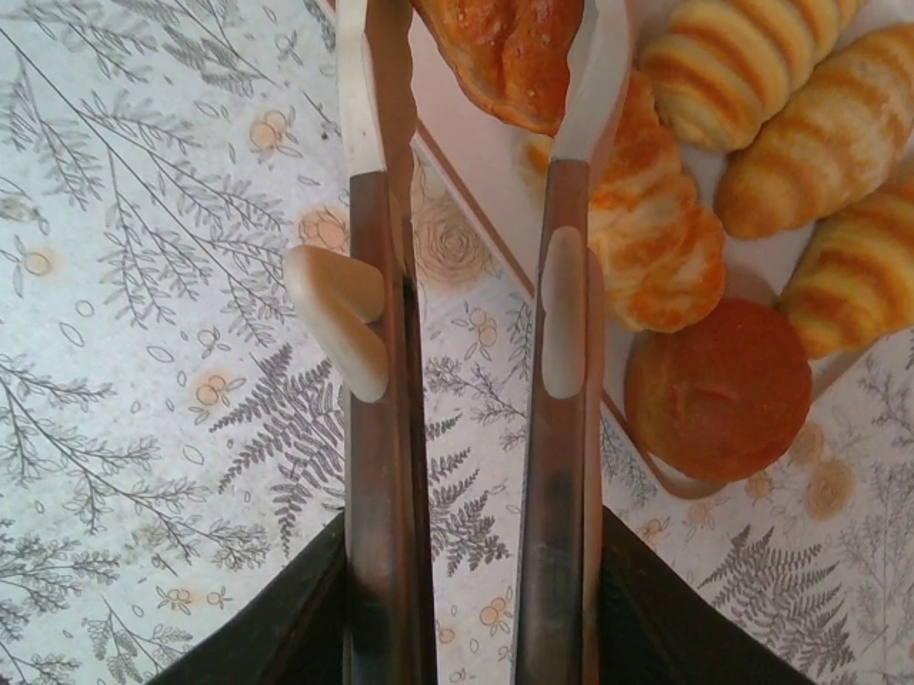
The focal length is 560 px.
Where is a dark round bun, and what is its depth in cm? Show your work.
Position in the image: (714, 388)
Opposite edges: (630, 434), (805, 356)
Apparent size = √((805 - 630)² + (434 - 356)²) = 192 px
Real size ≈ 9.0 cm
Distance from the camera = focal length · real size / apparent size = 560 · 9.0 / 192 = 26.2 cm
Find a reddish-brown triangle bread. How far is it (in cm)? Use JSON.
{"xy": [500, 43], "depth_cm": 12.1}
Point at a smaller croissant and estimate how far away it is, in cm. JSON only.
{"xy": [650, 229], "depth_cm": 22.4}
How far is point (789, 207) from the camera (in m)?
0.260
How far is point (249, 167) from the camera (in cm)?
22.1
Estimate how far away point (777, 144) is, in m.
0.255
